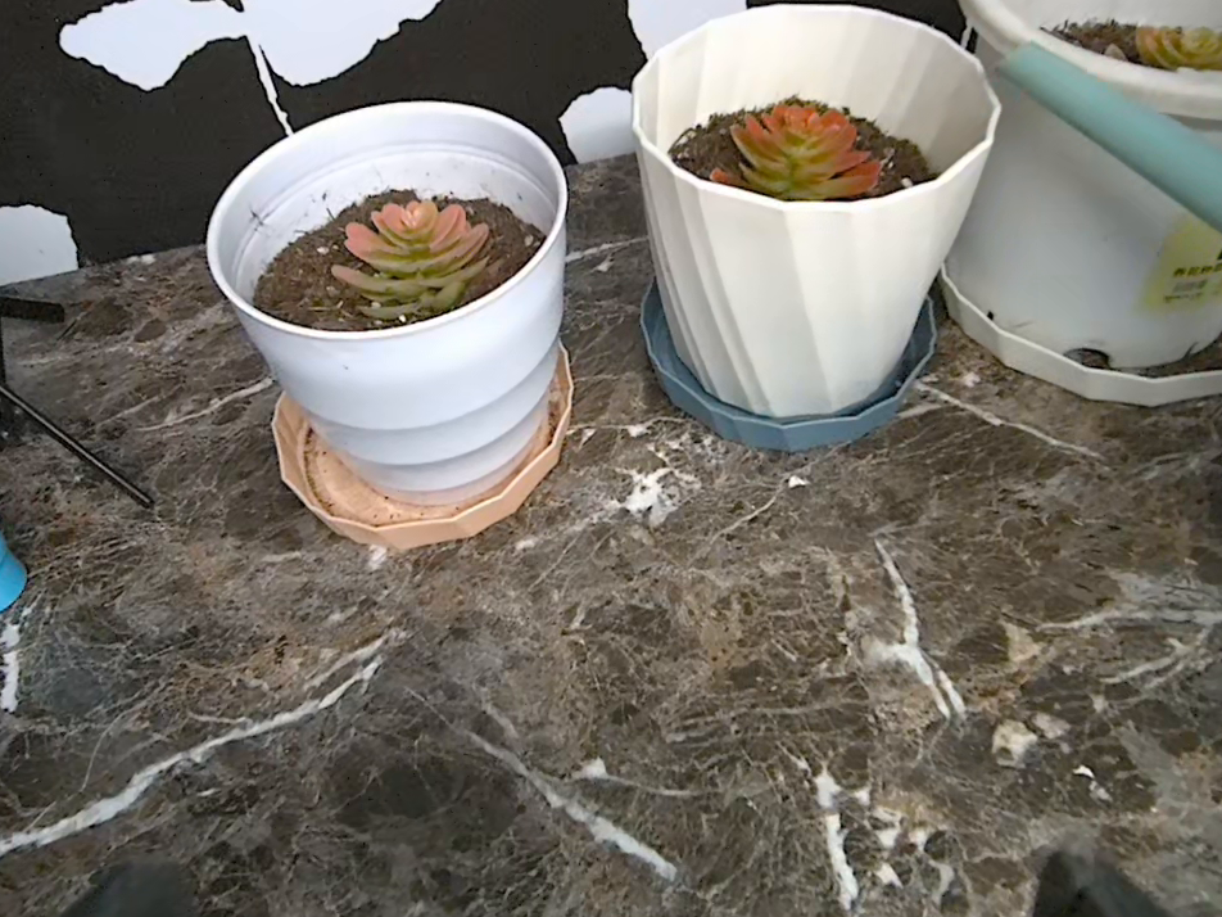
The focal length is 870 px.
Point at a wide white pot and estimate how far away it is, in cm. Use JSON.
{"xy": [797, 284], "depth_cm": 31.3}
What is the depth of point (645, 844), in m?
0.283
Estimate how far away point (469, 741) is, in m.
0.311
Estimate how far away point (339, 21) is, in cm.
47.7
